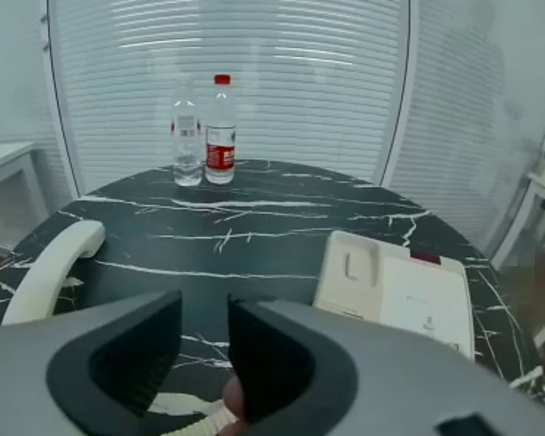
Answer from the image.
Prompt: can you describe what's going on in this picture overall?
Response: a dark round table with white marble-like veins has a cream telephone base and its handset sitting apart on it, with two clear plastic bottles toward the back. a gripper's dark-tipped jaws reach in from the bottom edge. behind the table there are closed white blinds.

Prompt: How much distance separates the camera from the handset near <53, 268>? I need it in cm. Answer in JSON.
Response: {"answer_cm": 15.5}

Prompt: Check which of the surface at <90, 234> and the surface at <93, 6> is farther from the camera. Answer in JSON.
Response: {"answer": "surface at <93, 6>"}

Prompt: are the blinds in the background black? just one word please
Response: no

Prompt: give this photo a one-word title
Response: tabletop

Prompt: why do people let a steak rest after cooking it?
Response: resting helps the meat hold onto its juices so less runs out when you cut it.

